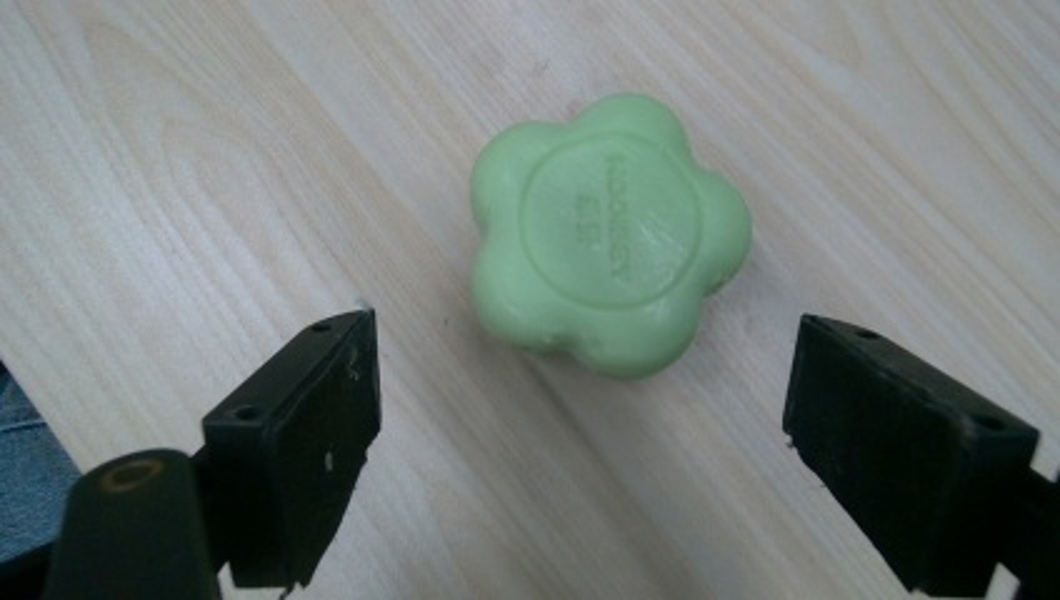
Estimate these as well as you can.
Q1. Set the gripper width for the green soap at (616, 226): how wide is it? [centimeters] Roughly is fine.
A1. 6 cm

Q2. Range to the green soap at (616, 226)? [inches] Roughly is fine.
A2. 5 in

